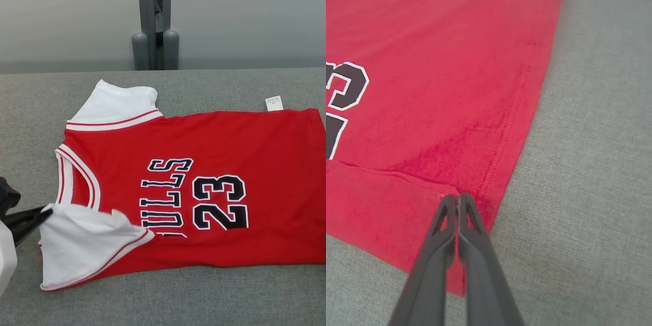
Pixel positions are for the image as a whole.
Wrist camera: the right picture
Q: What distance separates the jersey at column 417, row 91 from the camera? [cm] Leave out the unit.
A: 16.9
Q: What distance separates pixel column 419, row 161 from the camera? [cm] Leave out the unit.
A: 15.1
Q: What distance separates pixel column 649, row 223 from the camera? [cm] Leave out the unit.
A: 14.2
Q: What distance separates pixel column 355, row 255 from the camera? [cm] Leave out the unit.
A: 14.1
